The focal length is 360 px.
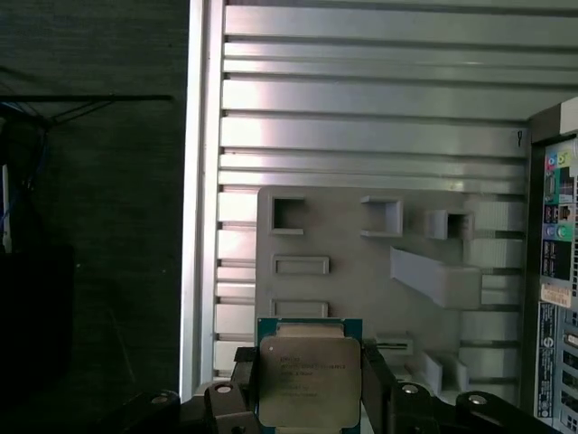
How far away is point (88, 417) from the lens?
1.24 m

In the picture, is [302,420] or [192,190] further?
[192,190]

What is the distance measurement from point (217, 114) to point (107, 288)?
3.514 ft

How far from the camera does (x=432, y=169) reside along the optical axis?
382 mm

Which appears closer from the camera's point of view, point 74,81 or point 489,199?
point 489,199

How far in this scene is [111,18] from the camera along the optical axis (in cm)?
123.4

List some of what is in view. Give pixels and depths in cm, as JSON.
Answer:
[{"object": "grey holder block", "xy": [360, 262], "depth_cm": 37.6}, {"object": "cpu", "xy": [307, 380], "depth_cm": 14.9}]

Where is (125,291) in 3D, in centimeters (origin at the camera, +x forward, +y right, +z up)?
(123.3, -56.1, -24.5)

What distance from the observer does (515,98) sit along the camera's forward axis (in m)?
0.38

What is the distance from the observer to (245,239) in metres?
0.38

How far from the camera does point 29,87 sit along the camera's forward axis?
1238 mm

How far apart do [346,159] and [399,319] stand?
0.18m

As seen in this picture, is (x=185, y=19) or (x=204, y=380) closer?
(x=204, y=380)

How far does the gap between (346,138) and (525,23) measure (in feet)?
0.75

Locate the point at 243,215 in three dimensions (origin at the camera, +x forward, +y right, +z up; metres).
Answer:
(0.384, -0.047, 0.005)

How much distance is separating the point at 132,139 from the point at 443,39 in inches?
43.84

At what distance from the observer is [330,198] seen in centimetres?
37.7

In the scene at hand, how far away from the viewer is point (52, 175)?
1.24 metres
